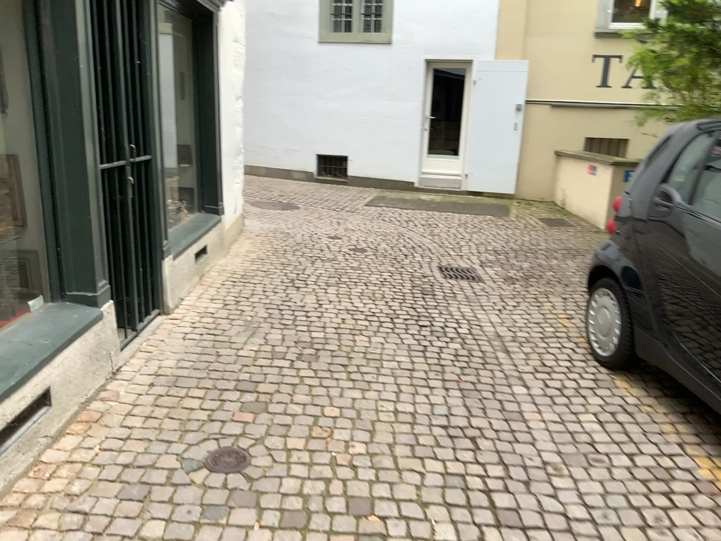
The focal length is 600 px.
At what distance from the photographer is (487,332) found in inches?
176

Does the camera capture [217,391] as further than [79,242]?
Yes

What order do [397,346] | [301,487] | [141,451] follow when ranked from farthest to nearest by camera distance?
[397,346], [141,451], [301,487]

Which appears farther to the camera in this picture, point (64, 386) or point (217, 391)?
point (217, 391)

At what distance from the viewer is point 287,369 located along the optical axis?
3539mm

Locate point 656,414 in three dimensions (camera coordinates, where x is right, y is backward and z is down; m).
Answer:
(1.63, -3.24, 0.77)

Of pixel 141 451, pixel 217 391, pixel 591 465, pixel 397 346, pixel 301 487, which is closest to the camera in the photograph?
pixel 301 487

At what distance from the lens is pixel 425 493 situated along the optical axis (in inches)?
97.0

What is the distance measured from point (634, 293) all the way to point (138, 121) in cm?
305

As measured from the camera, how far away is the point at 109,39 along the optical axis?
3.06 metres

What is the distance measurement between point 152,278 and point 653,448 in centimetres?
299

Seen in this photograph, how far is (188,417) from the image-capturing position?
289 cm

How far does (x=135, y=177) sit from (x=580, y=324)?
340cm

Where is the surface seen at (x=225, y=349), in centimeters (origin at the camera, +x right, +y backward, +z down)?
(-80, -373, 49)

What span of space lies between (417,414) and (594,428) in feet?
2.98

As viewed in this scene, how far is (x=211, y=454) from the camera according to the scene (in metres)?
2.61

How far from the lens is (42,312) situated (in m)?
2.88

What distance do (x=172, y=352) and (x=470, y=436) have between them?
1824mm

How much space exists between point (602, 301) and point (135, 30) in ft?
10.3

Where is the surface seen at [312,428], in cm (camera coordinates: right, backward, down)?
(-20, -289, 76)

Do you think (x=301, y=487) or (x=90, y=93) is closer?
(x=301, y=487)

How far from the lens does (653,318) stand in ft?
11.0

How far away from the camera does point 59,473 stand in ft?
7.79
